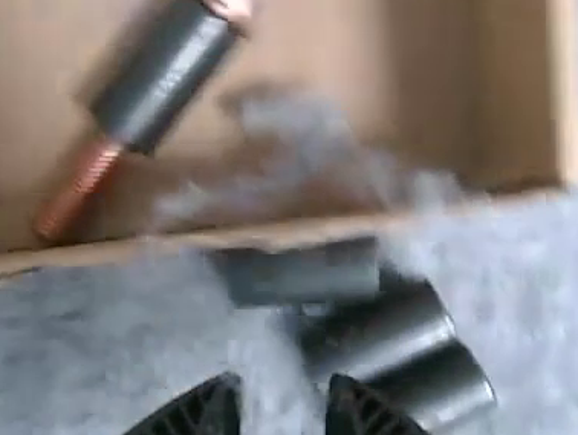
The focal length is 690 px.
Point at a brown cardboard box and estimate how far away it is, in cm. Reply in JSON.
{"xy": [421, 13], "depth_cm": 17.5}
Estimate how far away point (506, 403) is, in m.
0.176
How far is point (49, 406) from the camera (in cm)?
18.2
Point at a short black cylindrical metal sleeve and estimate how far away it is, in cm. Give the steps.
Pixel: (187, 43)
Edge pixels: (112, 139), (210, 11)
Size in the image = sqrt((210 - 112)^2 + (139 - 11)^2) = 161 px
Real size ≈ 3.8 cm
Distance from the camera = focal length * real size / size in the image = 690 * 3.8 / 161 = 16.3 cm
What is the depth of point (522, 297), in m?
0.174
